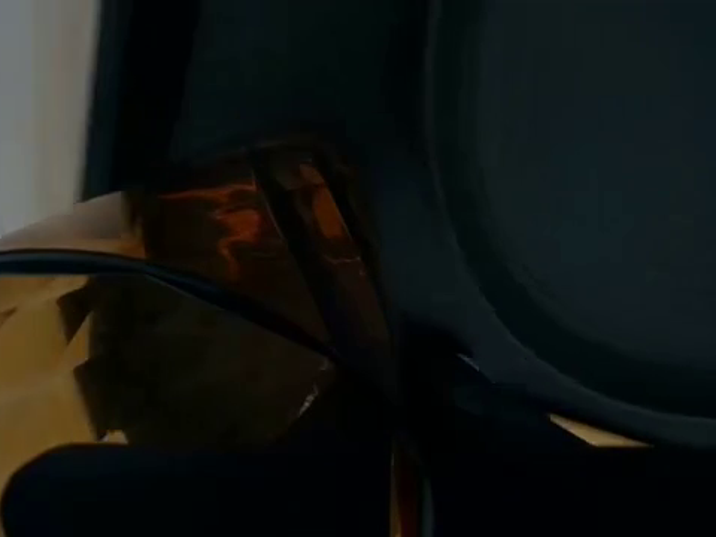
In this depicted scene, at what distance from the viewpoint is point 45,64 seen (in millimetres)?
152

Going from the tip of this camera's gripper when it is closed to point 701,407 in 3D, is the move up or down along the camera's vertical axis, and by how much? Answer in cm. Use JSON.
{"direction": "down", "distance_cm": 3.3}

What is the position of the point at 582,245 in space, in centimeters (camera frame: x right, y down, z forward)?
(7.9, -0.8, 17.0)

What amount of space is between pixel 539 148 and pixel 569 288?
53 millimetres

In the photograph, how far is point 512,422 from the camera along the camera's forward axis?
65 millimetres

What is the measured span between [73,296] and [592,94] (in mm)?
155

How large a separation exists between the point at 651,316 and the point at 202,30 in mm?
183

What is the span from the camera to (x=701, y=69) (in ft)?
0.476

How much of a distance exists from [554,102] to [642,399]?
0.380 ft

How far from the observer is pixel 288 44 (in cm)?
14.3

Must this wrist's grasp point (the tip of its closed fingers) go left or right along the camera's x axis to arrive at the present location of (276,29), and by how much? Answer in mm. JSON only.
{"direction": "left", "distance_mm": 35}

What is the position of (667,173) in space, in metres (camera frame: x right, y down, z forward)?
(0.103, -0.032, 0.159)

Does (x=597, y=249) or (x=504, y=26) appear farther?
(x=597, y=249)

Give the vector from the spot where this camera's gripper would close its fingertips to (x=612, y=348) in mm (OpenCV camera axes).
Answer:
(85, 10, 72)

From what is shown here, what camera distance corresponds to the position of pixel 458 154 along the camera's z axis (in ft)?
0.498

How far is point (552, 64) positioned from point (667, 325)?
0.107m

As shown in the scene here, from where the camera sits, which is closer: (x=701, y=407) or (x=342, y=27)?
(x=342, y=27)

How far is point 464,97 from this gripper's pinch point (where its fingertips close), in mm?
82

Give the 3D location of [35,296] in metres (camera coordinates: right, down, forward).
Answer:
(-0.068, 0.006, 0.101)

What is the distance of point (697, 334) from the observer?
0.179m

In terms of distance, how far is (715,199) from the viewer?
160mm

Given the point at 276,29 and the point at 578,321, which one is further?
the point at 578,321

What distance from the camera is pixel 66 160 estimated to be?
16.2 centimetres

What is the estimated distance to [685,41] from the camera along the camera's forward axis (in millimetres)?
141
